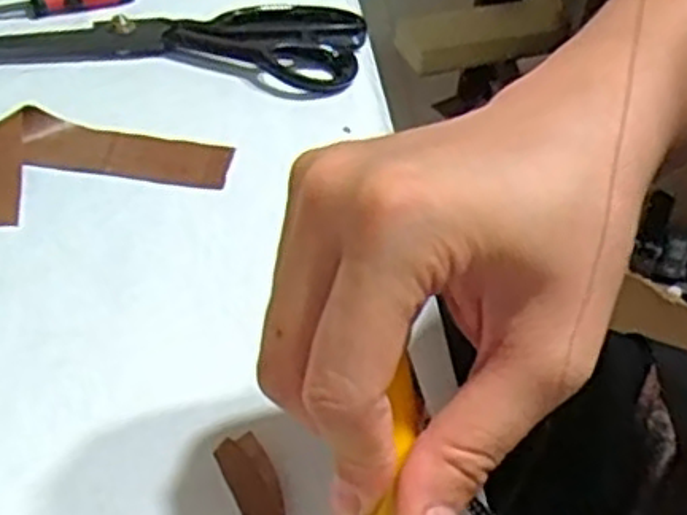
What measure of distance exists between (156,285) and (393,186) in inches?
7.28

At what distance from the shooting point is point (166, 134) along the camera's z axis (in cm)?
43.6

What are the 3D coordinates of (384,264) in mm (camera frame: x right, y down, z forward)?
(9, 2, 195)

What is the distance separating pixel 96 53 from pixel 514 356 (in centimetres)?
33.9

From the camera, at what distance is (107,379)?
32.2cm

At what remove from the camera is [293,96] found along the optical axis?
46.9 cm

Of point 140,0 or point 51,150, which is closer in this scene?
point 51,150

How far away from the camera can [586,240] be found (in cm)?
21.7

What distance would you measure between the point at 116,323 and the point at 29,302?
0.118 feet

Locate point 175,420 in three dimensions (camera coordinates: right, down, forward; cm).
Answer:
(-5.9, 5.7, 31.0)

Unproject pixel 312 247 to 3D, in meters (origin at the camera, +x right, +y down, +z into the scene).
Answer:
(-0.007, -0.002, 0.214)

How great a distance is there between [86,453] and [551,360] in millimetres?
162

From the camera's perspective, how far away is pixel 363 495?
0.725ft

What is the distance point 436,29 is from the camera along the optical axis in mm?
1641

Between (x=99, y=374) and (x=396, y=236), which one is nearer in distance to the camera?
(x=396, y=236)

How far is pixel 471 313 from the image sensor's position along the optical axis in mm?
221

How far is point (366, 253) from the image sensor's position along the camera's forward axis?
0.20 m

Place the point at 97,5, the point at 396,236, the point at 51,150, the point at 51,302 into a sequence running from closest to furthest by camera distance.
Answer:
the point at 396,236, the point at 51,302, the point at 51,150, the point at 97,5

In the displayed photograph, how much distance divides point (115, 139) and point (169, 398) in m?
0.16

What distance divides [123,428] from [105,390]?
0.02 metres

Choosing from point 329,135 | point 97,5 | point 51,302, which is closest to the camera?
point 51,302

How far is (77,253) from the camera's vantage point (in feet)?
1.22

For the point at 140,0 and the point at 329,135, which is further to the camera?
the point at 140,0
